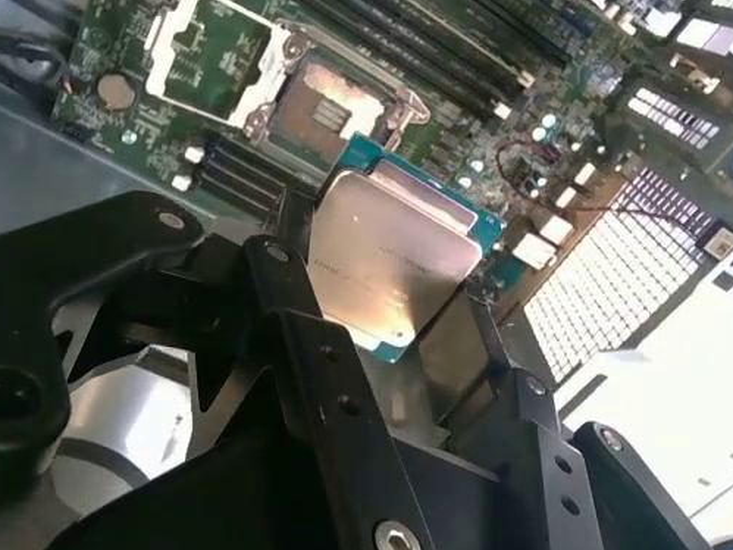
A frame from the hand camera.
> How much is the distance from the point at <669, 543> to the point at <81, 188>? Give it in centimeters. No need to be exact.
roughly 36 centimeters
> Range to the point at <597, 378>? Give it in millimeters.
It's 282 millimeters away.
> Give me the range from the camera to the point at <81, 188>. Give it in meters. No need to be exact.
Looks like 0.35 meters.
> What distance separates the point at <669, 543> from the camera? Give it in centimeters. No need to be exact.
Depth: 9 centimeters.
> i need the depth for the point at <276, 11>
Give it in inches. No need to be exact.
13 inches or so.
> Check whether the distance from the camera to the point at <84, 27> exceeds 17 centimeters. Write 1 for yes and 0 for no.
1
